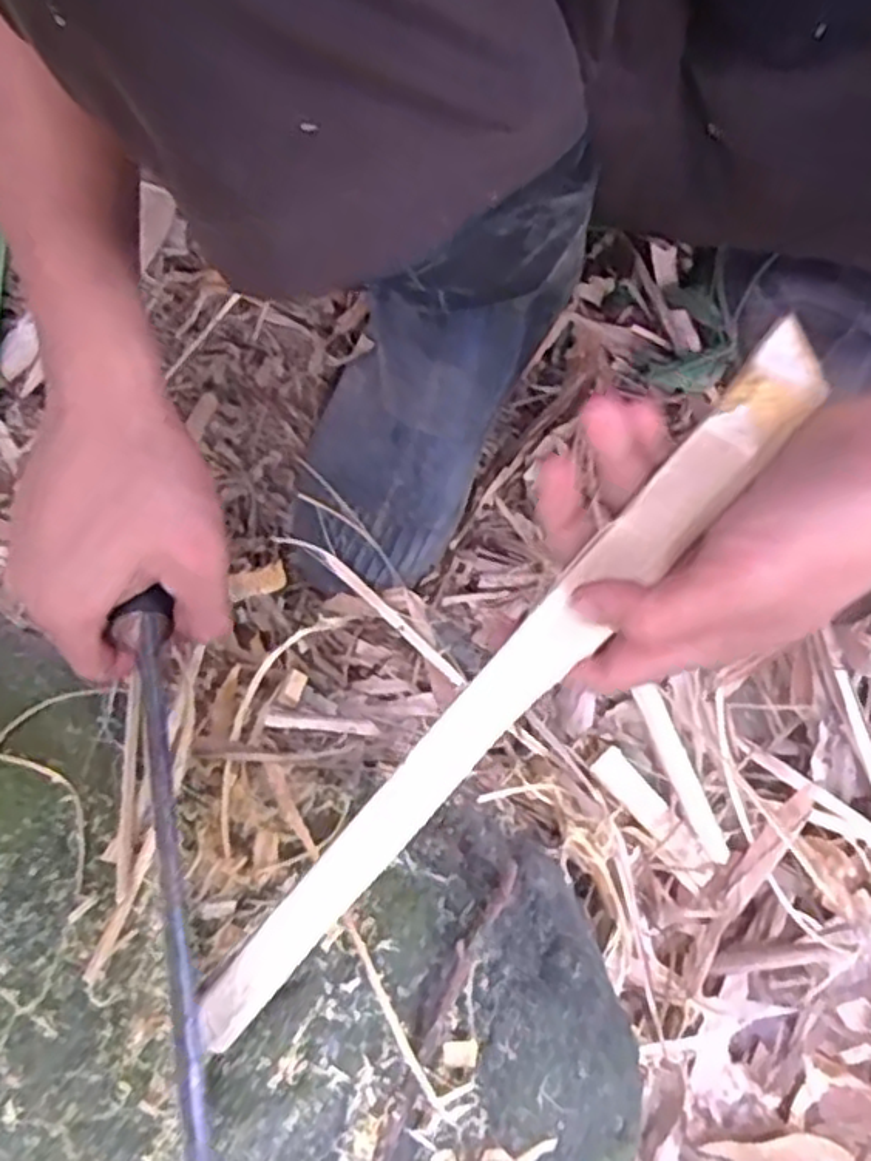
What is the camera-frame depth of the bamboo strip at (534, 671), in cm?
32.5
